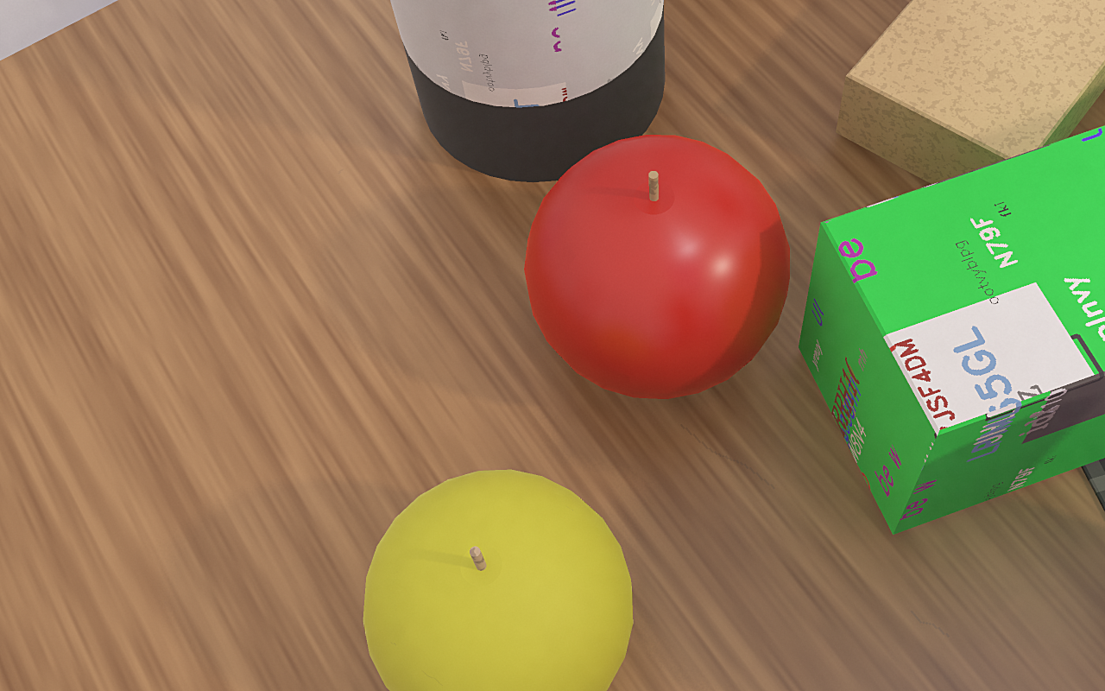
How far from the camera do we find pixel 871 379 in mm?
321

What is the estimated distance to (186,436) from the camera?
387mm

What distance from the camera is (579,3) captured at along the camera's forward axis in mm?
351

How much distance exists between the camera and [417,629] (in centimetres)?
29.0

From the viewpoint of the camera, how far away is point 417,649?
290 millimetres

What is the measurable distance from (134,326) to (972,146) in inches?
10.80

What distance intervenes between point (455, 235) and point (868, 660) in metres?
0.188

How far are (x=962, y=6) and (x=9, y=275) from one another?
33.1 centimetres

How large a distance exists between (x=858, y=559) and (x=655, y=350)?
0.086 meters

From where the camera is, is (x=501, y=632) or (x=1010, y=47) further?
(x=1010, y=47)

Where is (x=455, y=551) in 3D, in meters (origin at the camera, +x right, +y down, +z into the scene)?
(-0.023, 0.049, 0.293)

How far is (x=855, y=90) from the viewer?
0.393 meters

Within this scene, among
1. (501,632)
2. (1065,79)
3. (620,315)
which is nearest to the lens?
(501,632)

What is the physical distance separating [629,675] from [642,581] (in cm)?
2.7

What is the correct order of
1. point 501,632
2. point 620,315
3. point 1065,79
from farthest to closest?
point 1065,79
point 620,315
point 501,632

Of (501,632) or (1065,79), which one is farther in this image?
(1065,79)

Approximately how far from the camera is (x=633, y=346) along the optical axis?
32.9 centimetres

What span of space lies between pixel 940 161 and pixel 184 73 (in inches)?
10.73

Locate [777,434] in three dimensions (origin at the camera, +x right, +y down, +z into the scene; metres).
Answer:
(0.067, 0.026, 0.369)

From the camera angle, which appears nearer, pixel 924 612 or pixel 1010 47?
pixel 924 612

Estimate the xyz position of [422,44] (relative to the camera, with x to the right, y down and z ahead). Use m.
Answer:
(-0.040, -0.093, 0.379)

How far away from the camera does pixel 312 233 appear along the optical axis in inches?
16.50

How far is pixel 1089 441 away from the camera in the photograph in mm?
335
